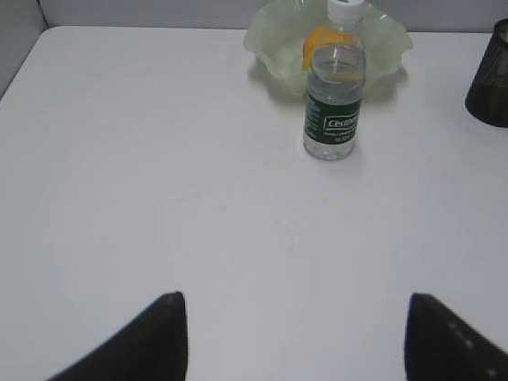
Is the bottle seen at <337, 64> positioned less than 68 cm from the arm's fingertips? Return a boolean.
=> true
